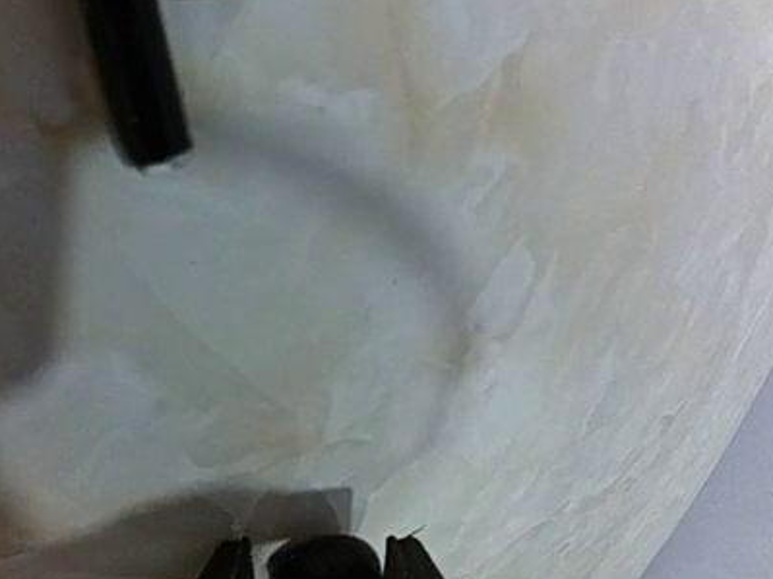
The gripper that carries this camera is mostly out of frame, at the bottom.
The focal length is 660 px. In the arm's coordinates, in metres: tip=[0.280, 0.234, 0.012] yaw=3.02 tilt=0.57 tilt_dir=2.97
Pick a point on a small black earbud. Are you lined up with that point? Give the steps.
Small black earbud: pixel (326, 578)
Where the gripper would land: (314, 565)
Error right in the picture ≈ 0.001 m
Error up in the picture ≈ -0.003 m
Picture right, in the arm's axes = (cos(yaw), sin(yaw)) = (cos(3.02), sin(3.02)) = (-0.993, 0.121)
Picture up, in the arm's axes = (-sin(yaw), cos(yaw)) = (-0.121, -0.993)
Move = error right * picture right + error up * picture up = 0.001 * (-0.993, 0.121) + (-0.003) * (-0.121, -0.993) = (-0.001, 0.003) m
New position = tip + move = (0.280, 0.234) + (-0.001, 0.003) = (0.279, 0.237) m
Distance to move = sqrt((-0.001)^2 + 0.003^2) = 0.003 m
Lined up (within 0.02 m)? 0.003 < 0.02, so yes
